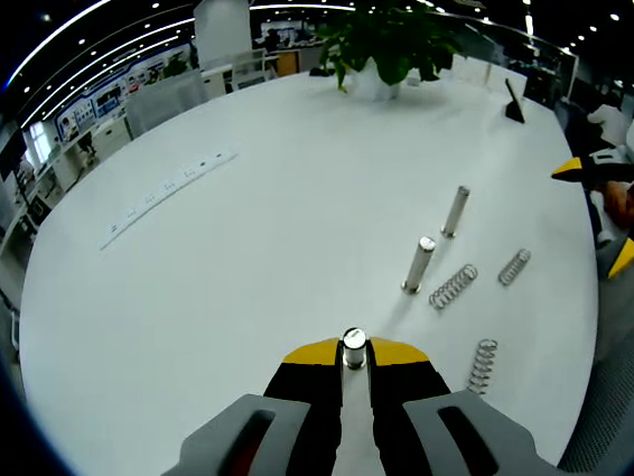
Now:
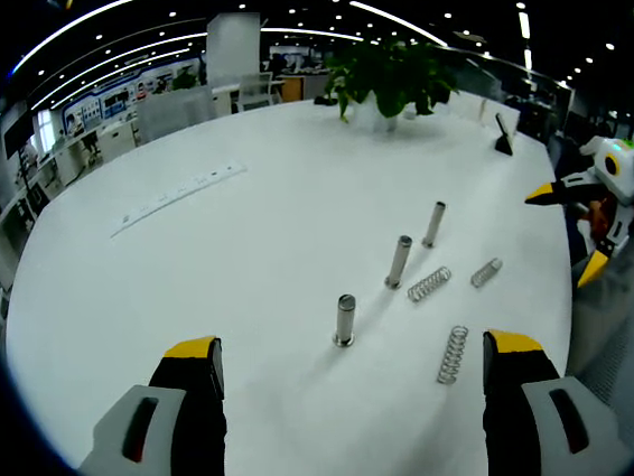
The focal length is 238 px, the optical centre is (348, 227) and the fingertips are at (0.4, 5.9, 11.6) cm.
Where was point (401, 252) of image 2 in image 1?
[422, 256]
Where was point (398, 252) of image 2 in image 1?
[418, 256]
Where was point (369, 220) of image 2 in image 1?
[377, 206]
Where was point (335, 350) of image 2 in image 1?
[349, 371]
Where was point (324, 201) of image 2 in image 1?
[325, 185]
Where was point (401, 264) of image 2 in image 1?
[421, 268]
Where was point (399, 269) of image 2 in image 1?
[418, 272]
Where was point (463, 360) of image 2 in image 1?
[490, 379]
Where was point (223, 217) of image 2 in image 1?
[216, 214]
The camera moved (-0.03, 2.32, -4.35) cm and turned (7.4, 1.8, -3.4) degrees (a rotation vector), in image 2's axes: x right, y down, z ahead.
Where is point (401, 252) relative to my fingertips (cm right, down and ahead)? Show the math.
Same point in image 1: (422, 256)
Lens distortion: small
With the camera's turn undone = (422, 256) rotated by (-7.4, -1.8, 3.4) degrees = (413, 292)
Shift in y = 292 − 252 = 40 px
Pixels from centre = 292 − 227 = 65 px
Depth = (focal length × move down − pixels from centre × move ahead) / shift = (238 × 2.32 − 65 × (-4.35)) / 40 = (552.16 − (-282.75)) / 40 = 834.91 / 40 = 20.9 cm
Right of the camera = (x − centre x) × depth / focal length = (401 − 348) × 20.9 / 238 = 4.7 cm
Down from the camera = (y − centre y) × depth / focal length = (252 − 227) × 20.9 / 238 = 2.2 cm
From the fingertips = (right, down, depth) − fingertips = (4.7, 2.2, 20.9) − (0.4, 5.9, 11.6) = (4.3, -3.7, 9.3) cm
Between the fingers? no
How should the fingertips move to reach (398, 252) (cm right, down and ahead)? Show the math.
Same point in image 1: (418, 256)
Lens distortion: small
With the camera's turn undone = (418, 256) rotated by (-7.4, -1.8, 3.4) degrees = (409, 291)
Shift in y = 291 − 252 = 39 px
Pixels from centre = 291 − 227 = 64 px
Depth = (focal length × move down − pixels from centre × move ahead) / shift = (238 × 2.32 − 64 × (-4.35)) / 39 = (552.16 − (-278.4)) / 39 = 830.56 / 39 = 21.3 cm
Right of the camera = (x − centre x) × depth / focal length = (398 − 348) × 21.3 / 238 = 4.5 cm
Down from the camera = (y − centre y) × depth / focal length = (252 − 227) × 21.3 / 238 = 2.2 cm
From the fingertips = (right, down, depth) − fingertips = (4.5, 2.2, 21.3) − (0.4, 5.9, 11.6) = (4.1, -3.7, 9.7) cm
Between the fingers? no
